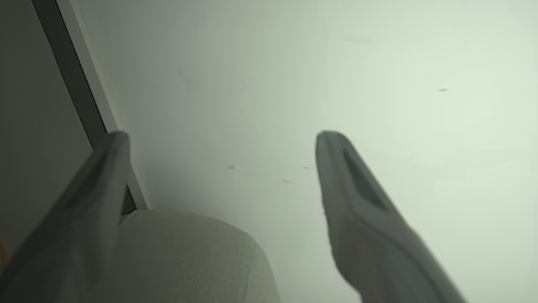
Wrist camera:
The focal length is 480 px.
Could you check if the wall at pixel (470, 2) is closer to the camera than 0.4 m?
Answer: no
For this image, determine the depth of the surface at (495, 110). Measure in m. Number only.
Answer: 0.723
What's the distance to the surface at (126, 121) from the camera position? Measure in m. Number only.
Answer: 0.780
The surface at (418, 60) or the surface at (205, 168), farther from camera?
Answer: surface at (205, 168)
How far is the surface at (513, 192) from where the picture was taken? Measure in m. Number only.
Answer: 0.807
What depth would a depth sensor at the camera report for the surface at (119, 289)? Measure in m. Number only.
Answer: 0.652
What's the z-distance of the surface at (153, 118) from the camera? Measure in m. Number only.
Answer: 0.780
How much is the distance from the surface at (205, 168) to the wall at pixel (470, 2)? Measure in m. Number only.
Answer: 0.488
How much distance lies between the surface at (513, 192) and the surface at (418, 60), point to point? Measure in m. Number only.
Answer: 0.298
